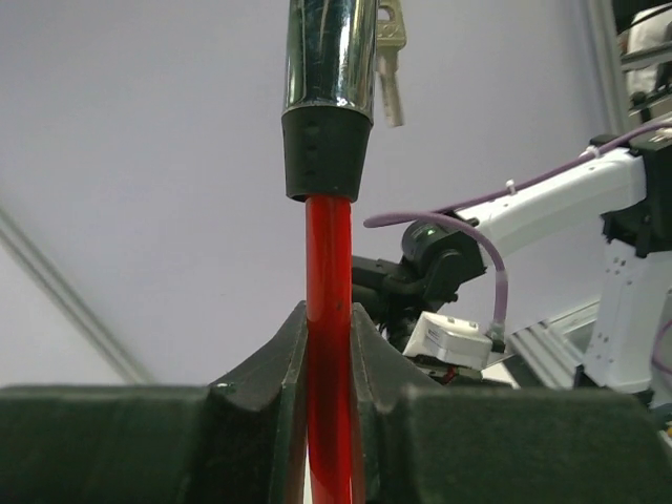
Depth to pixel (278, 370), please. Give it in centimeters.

8.4

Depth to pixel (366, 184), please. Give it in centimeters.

71.7

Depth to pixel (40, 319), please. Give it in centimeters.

69.3

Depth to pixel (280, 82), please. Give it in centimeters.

64.4

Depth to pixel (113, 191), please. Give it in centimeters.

68.9

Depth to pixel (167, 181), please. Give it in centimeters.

69.0

